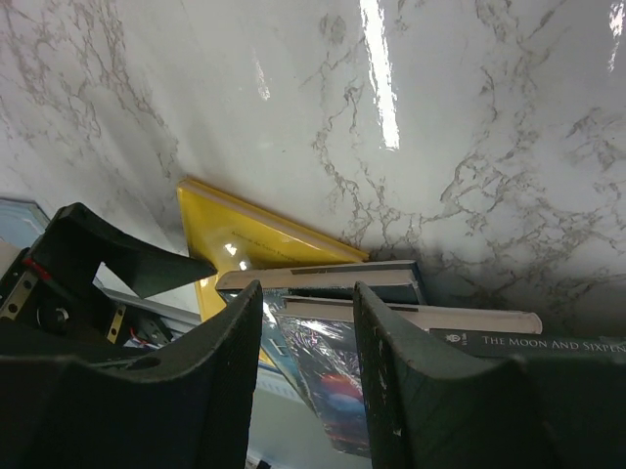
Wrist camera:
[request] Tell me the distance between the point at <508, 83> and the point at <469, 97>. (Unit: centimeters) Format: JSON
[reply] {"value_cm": 1.6}
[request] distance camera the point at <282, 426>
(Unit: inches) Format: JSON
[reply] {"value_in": 23.3}
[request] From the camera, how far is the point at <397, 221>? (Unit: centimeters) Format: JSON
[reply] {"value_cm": 22.9}
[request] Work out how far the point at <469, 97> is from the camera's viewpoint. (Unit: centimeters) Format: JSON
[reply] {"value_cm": 16.6}
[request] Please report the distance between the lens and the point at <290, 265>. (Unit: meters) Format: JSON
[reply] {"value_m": 0.281}
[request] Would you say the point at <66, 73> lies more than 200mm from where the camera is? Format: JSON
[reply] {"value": true}
